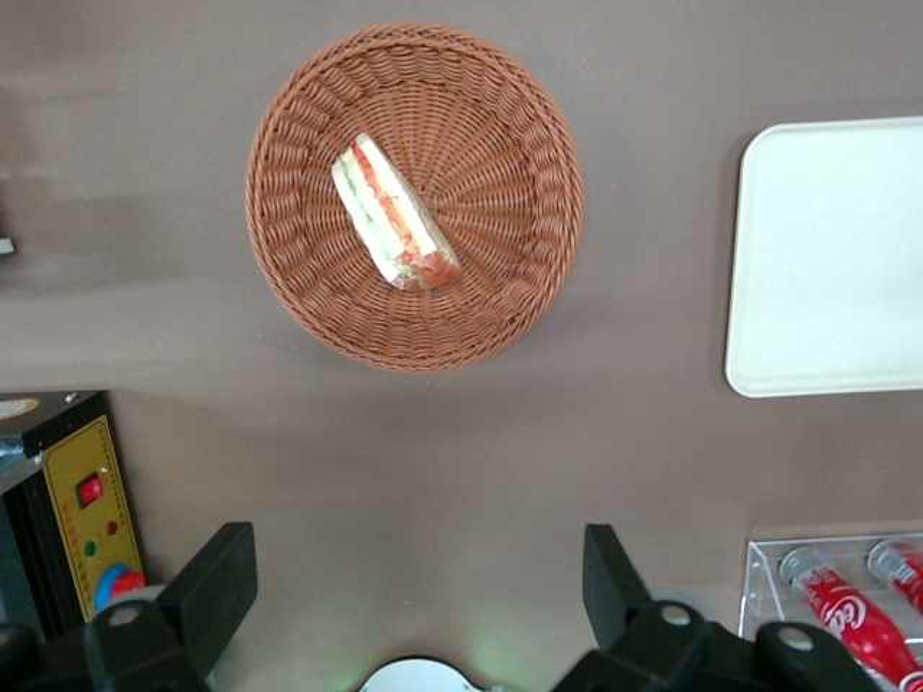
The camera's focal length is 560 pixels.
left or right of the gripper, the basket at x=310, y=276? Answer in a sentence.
Measured against the claw, the basket at x=310, y=276 lies left.

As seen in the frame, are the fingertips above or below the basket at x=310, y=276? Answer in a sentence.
In the frame, the fingertips are below the basket at x=310, y=276.

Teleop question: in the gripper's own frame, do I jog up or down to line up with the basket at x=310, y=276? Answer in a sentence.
For pointing at the basket at x=310, y=276, the required vertical shift in the tool frame is up.

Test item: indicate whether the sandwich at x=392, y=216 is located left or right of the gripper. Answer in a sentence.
To center on the sandwich at x=392, y=216, the arm must translate left.

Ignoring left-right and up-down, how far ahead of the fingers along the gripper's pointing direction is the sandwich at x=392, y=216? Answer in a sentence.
Measured along the approach axis, the fingertips are short of the sandwich at x=392, y=216 by 0.301 metres.

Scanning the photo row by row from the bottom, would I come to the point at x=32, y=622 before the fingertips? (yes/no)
Yes.

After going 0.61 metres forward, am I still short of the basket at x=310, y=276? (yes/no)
no

